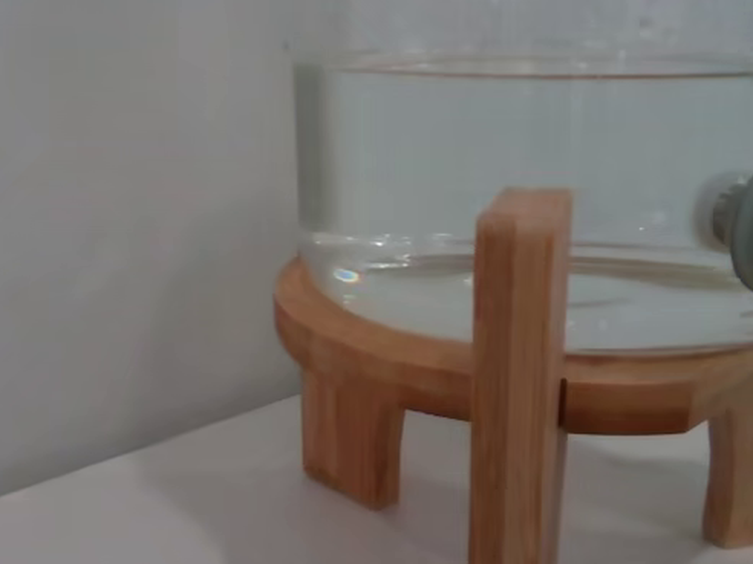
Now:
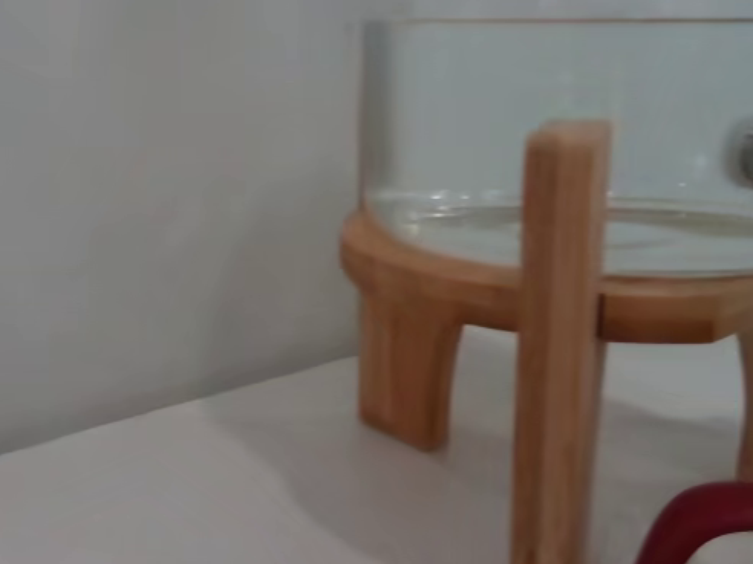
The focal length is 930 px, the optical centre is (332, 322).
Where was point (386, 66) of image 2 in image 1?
[318, 113]
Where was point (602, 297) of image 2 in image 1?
[563, 383]
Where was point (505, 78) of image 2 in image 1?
[451, 130]
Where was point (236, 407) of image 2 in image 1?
[170, 460]
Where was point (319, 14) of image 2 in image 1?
[249, 33]
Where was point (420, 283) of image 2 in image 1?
[360, 362]
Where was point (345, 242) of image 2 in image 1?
[279, 305]
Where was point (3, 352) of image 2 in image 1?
out of view
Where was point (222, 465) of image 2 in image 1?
[153, 534]
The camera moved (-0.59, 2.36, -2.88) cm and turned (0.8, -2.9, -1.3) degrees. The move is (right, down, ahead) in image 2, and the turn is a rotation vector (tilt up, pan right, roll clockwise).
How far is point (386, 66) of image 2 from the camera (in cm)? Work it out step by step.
In image 1: (318, 113)
Lens distortion: small
Without the rotation = (318, 113) rotated by (-0.8, 2.9, 1.3) degrees = (370, 127)
Disparity in y = 127 − 66 = 61 px
Pixels from centre = 127 − 322 = -195 px
Depth = (focal length × move down − pixels from centre × move ahead) / disparity = (930 × 2.36 − (-195) × (-2.88)) / 61 = (2194.8 − 561.6) / 61 = 1633.2 / 61 = 26.8 cm
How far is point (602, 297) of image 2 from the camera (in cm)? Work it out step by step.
In image 1: (563, 383)
Lens distortion: small
Without the rotation = (563, 383) rotated by (-0.8, 2.9, 1.3) degrees = (612, 403)
Disparity in y = 403 − 297 = 106 px
Pixels from centre = 403 − 322 = 81 px
Depth = (focal length × move down − pixels from centre × move ahead) / disparity = (930 × 2.36 − 81 × (-2.88)) / 106 = (2194.8 − (-233.28)) / 106 = 2428.08 / 106 = 22.9 cm
